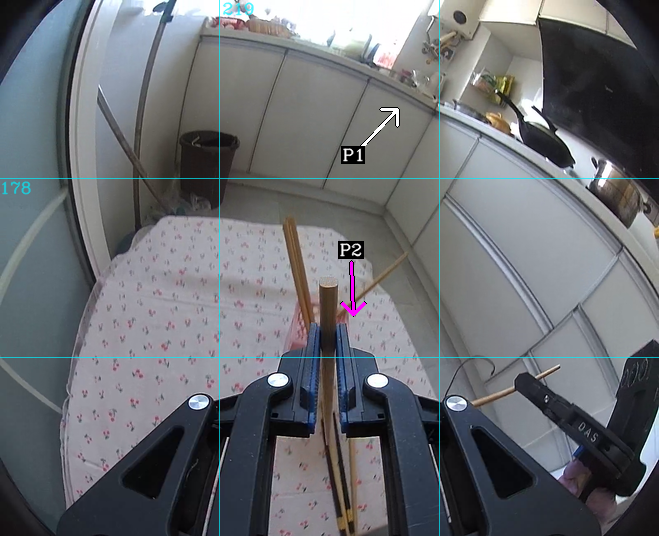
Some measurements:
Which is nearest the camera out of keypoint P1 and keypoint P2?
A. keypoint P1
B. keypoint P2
B
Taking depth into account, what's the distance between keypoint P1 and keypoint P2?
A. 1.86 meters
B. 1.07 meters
B
